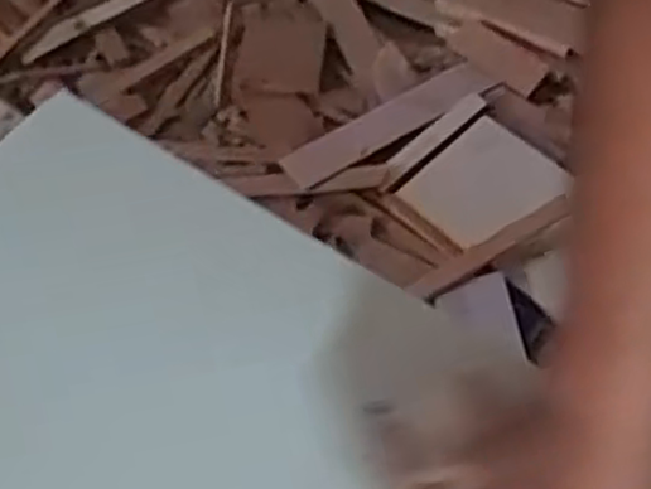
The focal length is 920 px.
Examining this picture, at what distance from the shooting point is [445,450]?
477 mm

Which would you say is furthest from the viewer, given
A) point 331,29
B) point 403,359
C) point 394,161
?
point 331,29

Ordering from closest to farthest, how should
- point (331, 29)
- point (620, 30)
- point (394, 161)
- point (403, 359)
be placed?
point (620, 30), point (403, 359), point (394, 161), point (331, 29)

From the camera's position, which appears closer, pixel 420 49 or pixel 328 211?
pixel 328 211

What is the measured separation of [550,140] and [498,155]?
0.293 feet

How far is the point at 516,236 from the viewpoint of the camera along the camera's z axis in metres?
1.403

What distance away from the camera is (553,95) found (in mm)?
1576

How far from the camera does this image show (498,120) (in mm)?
1563

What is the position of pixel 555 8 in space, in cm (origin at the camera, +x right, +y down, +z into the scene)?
(41.0, -42.1, 166.4)

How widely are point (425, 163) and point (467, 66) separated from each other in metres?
0.219

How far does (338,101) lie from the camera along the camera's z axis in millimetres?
1641

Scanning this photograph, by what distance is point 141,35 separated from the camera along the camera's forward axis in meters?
1.769

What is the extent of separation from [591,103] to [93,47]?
144.7 centimetres

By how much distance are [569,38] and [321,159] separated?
0.486 meters

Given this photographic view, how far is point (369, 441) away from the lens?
525 mm

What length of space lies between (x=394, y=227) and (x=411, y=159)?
0.130 m

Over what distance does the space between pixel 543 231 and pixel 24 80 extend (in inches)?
38.00

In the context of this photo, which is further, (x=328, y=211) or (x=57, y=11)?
(x=57, y=11)

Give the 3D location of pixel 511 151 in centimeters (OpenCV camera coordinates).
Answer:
(30.8, -15.3, 153.5)

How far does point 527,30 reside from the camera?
1651 millimetres

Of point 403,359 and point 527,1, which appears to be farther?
point 527,1

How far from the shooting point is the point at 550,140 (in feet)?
5.046

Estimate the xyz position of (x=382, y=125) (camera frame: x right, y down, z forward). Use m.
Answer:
(0.099, -0.204, 1.596)
